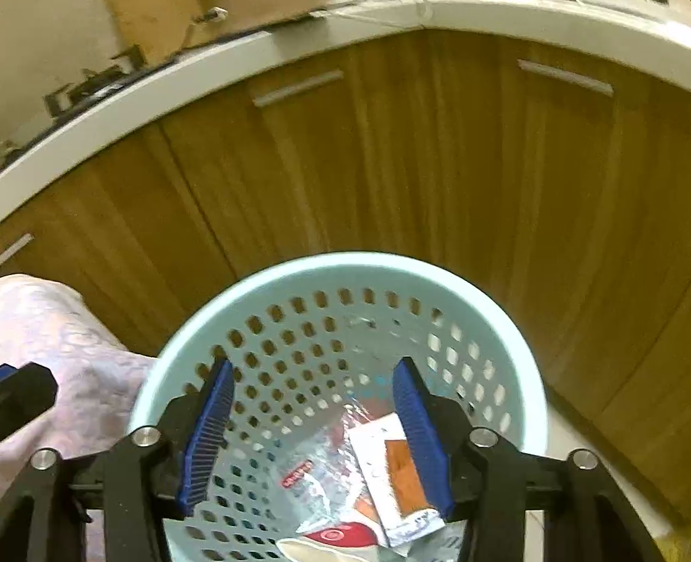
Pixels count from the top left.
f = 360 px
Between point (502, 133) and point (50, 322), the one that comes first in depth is point (50, 322).
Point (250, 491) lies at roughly 310 millimeters from the camera.
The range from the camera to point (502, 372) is 212 millimeters.
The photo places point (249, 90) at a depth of 431 millimeters.
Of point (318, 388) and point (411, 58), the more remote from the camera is point (411, 58).
